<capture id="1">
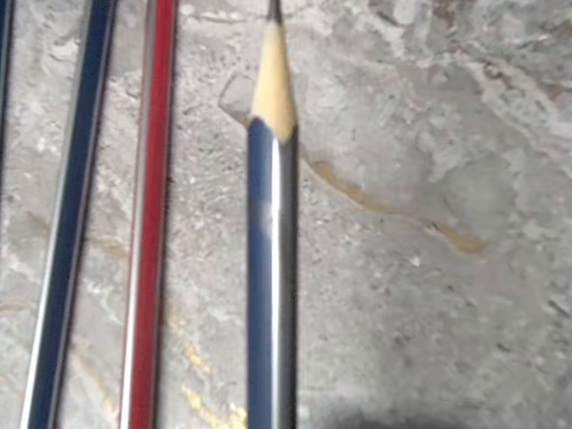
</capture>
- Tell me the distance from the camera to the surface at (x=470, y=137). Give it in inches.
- 4.5 inches or so.
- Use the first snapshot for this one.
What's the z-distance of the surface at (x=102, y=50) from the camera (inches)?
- 6.0 inches from the camera.
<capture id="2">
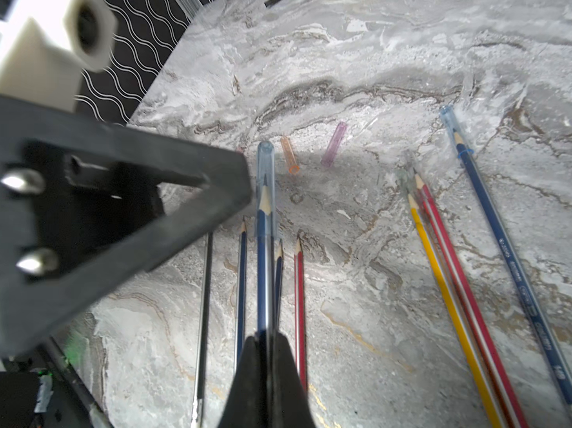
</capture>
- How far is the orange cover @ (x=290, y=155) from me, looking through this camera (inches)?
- 11.5 inches.
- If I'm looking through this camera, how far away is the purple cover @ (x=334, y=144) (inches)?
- Maybe 10.6 inches.
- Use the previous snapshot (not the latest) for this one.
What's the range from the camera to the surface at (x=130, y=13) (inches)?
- 6.1 inches, roughly.
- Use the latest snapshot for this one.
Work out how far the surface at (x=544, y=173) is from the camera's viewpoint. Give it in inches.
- It's about 7.2 inches away.
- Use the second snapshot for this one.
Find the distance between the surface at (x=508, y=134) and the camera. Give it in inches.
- 8.0 inches.
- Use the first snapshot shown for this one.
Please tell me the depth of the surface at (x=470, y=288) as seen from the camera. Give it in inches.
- Estimated at 4.3 inches.
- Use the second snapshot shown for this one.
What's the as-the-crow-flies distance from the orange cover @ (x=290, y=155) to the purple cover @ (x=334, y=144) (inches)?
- Roughly 2.0 inches in a straight line.
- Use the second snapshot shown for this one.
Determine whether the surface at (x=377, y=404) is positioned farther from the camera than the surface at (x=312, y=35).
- no
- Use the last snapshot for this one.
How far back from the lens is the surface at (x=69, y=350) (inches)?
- It's about 12.7 inches away.
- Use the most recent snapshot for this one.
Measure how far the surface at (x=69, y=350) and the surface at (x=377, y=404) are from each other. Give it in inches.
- approx 14.4 inches
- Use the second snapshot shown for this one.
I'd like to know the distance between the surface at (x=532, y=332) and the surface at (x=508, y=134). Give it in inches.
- I get 5.1 inches.
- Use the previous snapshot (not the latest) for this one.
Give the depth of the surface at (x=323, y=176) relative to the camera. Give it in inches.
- Estimated at 4.9 inches.
